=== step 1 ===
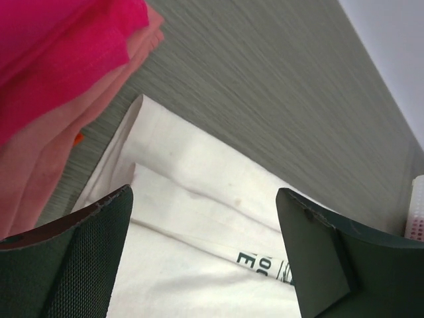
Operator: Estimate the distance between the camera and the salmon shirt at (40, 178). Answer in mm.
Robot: Approximately 161 mm.
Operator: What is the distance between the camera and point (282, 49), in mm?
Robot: Its depth is about 347 mm.
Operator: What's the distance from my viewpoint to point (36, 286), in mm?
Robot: Maybe 65 mm.
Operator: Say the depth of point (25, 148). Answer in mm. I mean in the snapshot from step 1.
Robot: Around 144 mm.
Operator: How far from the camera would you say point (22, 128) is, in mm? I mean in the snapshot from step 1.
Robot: Around 137 mm.
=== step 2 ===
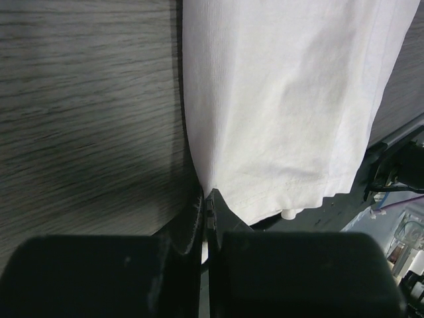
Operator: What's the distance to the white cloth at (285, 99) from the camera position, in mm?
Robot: 161 mm.
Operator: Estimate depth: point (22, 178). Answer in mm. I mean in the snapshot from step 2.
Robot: I'd say 90 mm.
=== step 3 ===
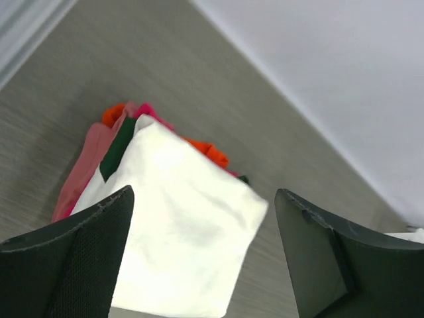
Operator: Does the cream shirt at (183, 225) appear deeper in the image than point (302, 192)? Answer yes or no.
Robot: no
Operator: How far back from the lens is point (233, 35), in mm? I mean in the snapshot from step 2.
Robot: 119 mm, roughly.
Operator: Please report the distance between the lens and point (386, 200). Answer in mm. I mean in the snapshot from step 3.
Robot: 806 mm.
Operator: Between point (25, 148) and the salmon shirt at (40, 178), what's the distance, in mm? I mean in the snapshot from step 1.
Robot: They're about 25 mm apart.
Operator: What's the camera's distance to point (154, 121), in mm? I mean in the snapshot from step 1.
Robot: About 220 mm.
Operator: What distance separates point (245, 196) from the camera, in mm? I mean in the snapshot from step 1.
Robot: 305 mm from the camera.
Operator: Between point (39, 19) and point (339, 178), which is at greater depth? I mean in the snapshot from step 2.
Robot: Point (339, 178) is the more distant one.
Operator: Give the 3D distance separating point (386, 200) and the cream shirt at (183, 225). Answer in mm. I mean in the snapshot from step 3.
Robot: Estimated: 741 mm.
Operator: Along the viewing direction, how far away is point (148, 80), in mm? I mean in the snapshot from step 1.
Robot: Maybe 234 mm.
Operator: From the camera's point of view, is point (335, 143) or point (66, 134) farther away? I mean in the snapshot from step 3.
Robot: Probably point (335, 143).
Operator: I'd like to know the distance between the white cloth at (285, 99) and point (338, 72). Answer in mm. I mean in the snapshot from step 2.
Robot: It comes to 54 mm.
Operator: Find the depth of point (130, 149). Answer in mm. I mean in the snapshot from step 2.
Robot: 113 mm.
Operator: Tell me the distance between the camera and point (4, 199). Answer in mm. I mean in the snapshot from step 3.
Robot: Looks like 327 mm.
